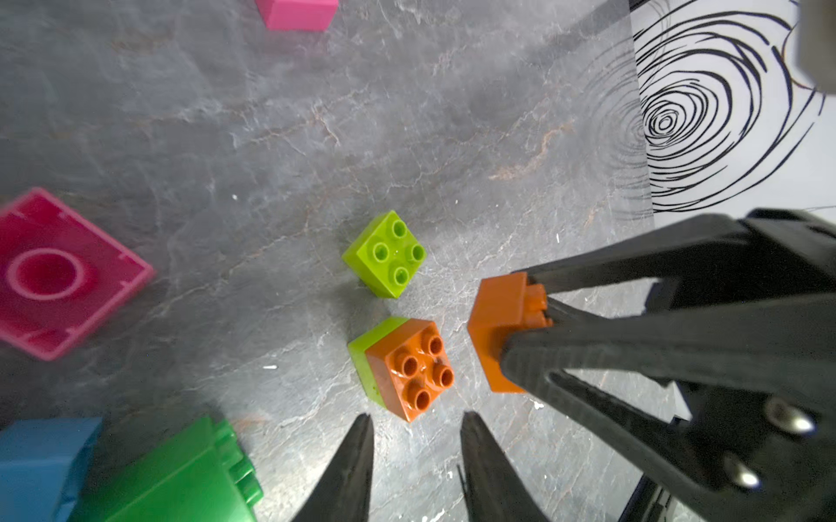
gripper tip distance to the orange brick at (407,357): 0.033 meters
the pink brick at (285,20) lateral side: Left
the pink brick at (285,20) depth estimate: 0.138 meters
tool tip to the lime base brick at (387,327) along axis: 0.060 meters
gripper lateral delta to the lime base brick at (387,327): Left 0.015 meters
